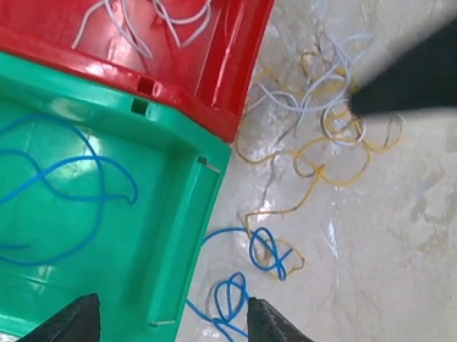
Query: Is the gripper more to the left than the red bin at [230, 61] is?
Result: Yes
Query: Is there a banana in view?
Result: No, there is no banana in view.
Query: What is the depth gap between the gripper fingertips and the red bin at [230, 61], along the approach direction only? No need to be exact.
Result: ~16 cm
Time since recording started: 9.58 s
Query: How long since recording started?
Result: 9.58 seconds
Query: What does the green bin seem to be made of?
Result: It seems to be made of plastic.
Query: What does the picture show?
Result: A red bin and a green bin sit on a pale surface with blue, white and yellow string-like pieces in and around them, and dark gripper parts show at the edges.
